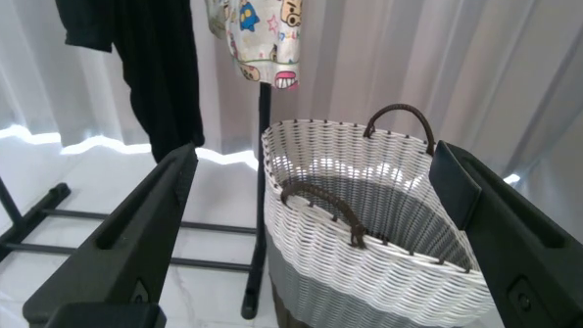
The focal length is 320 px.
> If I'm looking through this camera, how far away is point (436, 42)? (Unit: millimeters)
The depth is 1165 mm.
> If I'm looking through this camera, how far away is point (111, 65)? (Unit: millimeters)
Roughly 1245 mm from the viewpoint.
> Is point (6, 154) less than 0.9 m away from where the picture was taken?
No
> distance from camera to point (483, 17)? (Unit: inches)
Roughly 43.8 in from the viewpoint.
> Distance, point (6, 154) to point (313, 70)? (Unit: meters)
1.207 m or so.
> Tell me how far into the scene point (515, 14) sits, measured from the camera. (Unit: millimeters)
It's roughly 1101 mm from the lens.
